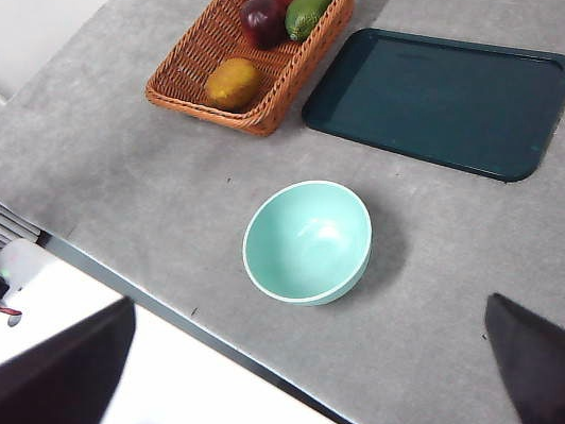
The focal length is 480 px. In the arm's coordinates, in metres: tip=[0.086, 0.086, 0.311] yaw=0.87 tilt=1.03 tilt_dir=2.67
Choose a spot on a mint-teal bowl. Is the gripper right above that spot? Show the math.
Mint-teal bowl: at (307, 242)
Spot straight below the gripper: below the picture
Error right in the picture ≈ -0.106 m
Error up in the picture ≈ 0.189 m
Picture right, in the arm's axes = (cos(yaw), sin(yaw)) = (cos(0.87), sin(0.87)) = (0.645, 0.764)
Picture up, in the arm's axes = (-sin(yaw), cos(yaw)) = (-0.764, 0.645)
Move = error right × picture right + error up × picture up = -0.106 × (0.645, 0.764) + 0.189 × (-0.764, 0.645) = (-0.213, 0.041) m
Target = tip + move = (0.086, 0.086) + (-0.213, 0.041) = (-0.127, 0.127) m
Length of the move = √((-0.213)² + 0.041²) = 0.217 m
Lined up (within 0.02 m)? 0.217 ≥ 0.02, so no
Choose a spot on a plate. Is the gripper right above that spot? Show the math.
Plate: at (440, 101)
Spot straight below the gripper: below the picture
Error right in the picture ≈ 0.044 m
Error up in the picture ≈ 0.340 m
Picture right, in the arm's axes = (cos(yaw), sin(yaw)) = (cos(0.87), sin(0.87)) = (0.645, 0.764)
Picture up, in the arm's axes = (-sin(yaw), cos(yaw)) = (-0.764, 0.645)
Move = error right × picture right + error up × picture up = 0.044 × (0.645, 0.764) + 0.340 × (-0.764, 0.645) = (-0.231, 0.253) m
Target = tip + move = (0.086, 0.086) + (-0.231, 0.253) = (-0.145, 0.339) m
Length of the move = √((-0.231)² + 0.253²) = 0.343 m
Lined up (within 0.02 m)? 0.343 ≥ 0.02, so no
